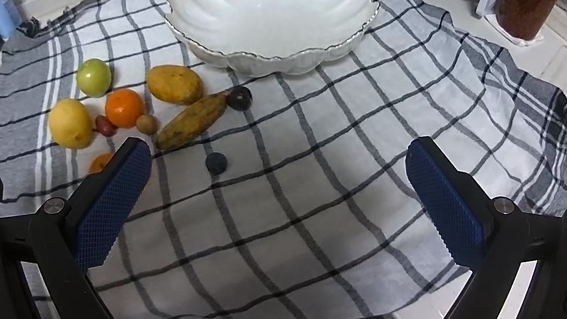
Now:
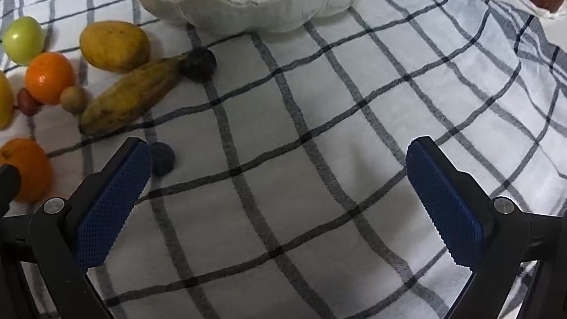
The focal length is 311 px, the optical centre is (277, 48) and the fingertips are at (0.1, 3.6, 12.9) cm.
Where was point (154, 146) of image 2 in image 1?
[212, 155]
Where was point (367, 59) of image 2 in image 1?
[360, 91]
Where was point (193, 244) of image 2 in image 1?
[241, 218]
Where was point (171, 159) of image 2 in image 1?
[224, 162]
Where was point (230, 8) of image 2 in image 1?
[263, 62]
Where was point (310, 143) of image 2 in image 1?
[318, 151]
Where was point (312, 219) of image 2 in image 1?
[319, 200]
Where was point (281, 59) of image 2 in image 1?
[298, 92]
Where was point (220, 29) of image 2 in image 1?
[254, 73]
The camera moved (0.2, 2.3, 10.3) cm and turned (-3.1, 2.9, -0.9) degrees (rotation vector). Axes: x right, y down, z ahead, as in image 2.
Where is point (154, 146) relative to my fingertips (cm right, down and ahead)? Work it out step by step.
Same point in image 1: (212, 155)
Lens distortion: too large to triangulate
Depth by eye ≈ 18.4 cm
Right of the camera ≈ -8.1 cm
Down from the camera ≈ 6.4 cm
From the fingertips = (right, down, depth) - fingertips = (-8.1, 6.4, 18.4) - (0.1, 3.6, 12.9) = (-8.2, 2.8, 5.5) cm
If I closed now, would that point be between the fingertips? no
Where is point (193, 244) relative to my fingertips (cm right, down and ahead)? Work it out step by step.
Same point in image 1: (241, 218)
Lens distortion: too large to triangulate
Depth by eye ≈ 15.0 cm
Right of the camera ≈ -4.9 cm
Down from the camera ≈ 11.4 cm
From the fingertips = (right, down, depth) - fingertips = (-4.9, 11.4, 15.0) - (0.1, 3.6, 12.9) = (-5.0, 7.8, 2.1) cm
If I closed now, would that point be between the fingertips? no
